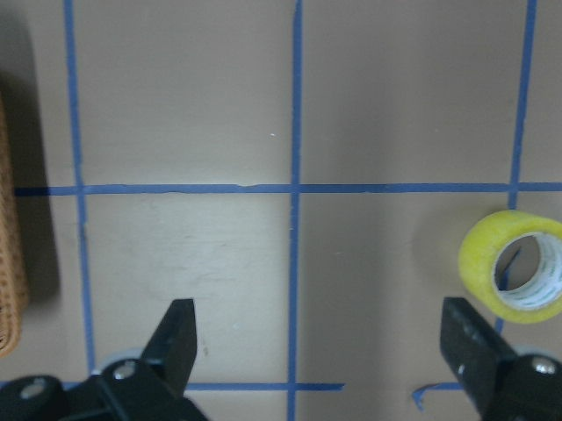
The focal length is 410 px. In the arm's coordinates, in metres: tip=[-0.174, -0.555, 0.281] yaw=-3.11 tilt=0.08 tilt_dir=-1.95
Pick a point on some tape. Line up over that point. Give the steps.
Tape: at (536, 302)
Where the gripper would land: (296, 208)
Error right in the image ≈ 0.251 m
Error up in the image ≈ -0.101 m
Image right, in the arm's axes = (cos(yaw), sin(yaw)) = (cos(-3.11), sin(-3.11)) = (-1.000, -0.032)
Image up, in the arm's axes = (-sin(yaw), cos(yaw)) = (0.032, -1.000)
Move = error right × image right + error up × image up = 0.251 × (-1.000, -0.032) + (-0.101) × (0.032, -1.000) = (-0.254, 0.093) m
Goal = tip + move = (-0.174, -0.555) + (-0.254, 0.093) = (-0.428, -0.462) m
Length of the move = √((-0.254)² + 0.093²) = 0.270 m
Already lined up (within 0.02 m)? 0.270 ≥ 0.02, so no
